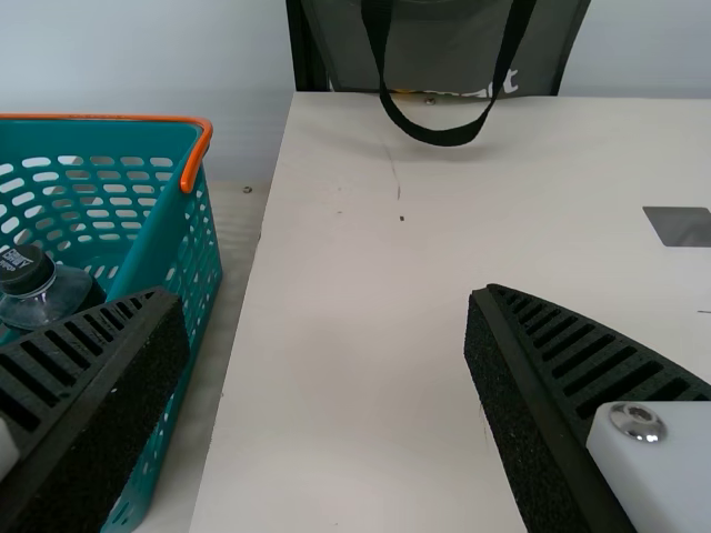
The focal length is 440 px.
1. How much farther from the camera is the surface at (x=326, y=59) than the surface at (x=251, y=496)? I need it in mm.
By about 235 millimeters.
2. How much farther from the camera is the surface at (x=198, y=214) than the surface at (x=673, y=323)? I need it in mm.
By about 83 millimeters.
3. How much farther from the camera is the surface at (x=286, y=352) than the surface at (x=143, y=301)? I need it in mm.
By about 206 millimeters.
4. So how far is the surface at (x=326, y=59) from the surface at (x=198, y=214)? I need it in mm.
My estimate is 232 millimeters.
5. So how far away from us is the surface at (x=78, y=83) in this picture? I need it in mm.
The depth is 726 millimeters.
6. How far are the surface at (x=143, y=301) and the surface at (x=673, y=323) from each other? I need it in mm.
Around 372 millimeters.
